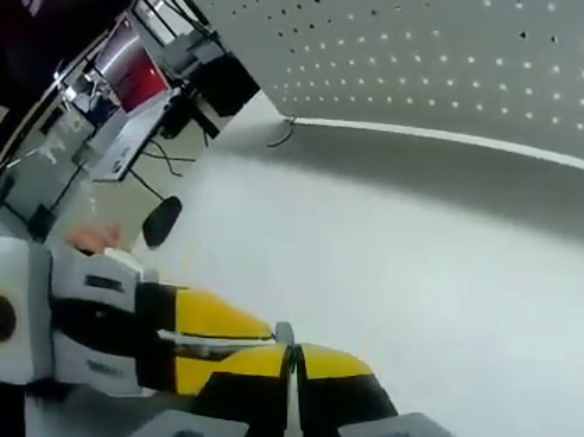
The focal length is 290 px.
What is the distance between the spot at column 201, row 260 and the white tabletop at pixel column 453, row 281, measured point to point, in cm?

about 31.2 centimeters

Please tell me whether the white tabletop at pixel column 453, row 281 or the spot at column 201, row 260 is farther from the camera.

the spot at column 201, row 260

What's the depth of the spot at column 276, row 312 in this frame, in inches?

about 11.0 inches

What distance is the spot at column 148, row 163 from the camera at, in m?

about 3.430 meters

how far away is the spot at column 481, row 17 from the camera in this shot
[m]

about 0.144 meters

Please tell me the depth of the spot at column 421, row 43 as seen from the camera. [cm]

about 20.4 centimeters

